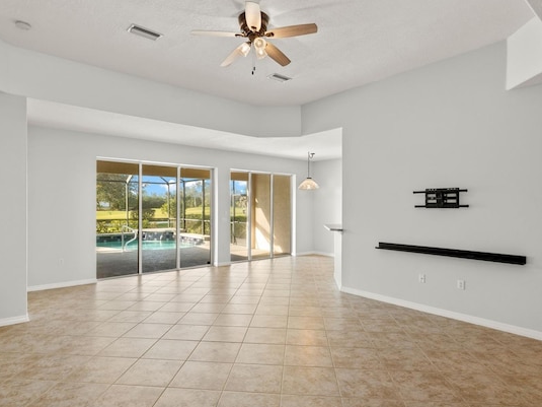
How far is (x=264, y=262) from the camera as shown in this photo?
8164 mm

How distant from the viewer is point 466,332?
144 inches

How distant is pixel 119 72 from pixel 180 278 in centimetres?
382

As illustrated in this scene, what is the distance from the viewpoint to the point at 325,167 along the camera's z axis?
9.38 metres

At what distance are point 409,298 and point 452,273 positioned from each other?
28.0 inches

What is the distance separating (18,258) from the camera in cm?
394

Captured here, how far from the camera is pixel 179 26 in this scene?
3513 millimetres

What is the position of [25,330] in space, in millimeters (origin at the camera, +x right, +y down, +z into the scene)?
(-2877, 1487, 3661)

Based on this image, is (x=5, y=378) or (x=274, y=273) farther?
(x=274, y=273)

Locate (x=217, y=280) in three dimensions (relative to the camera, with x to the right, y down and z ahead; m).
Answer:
(-1.05, 1.50, 6.15)

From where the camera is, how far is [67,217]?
5.78 m

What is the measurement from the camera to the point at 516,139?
369cm

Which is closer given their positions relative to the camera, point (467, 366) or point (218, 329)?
point (467, 366)

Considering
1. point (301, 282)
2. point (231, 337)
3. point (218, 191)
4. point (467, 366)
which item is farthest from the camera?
point (218, 191)

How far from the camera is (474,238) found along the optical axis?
3.97 meters

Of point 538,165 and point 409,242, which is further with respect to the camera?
point 409,242

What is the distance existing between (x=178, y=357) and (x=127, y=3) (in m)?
3.46

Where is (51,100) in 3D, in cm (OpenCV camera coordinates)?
(-292, -135, 419)

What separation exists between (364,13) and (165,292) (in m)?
4.79

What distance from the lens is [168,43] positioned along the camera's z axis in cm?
386

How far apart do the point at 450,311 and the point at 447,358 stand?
1.31 m

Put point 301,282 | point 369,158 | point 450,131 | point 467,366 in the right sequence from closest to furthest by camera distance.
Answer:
point 467,366 < point 450,131 < point 369,158 < point 301,282

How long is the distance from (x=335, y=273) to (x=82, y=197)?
5022 mm
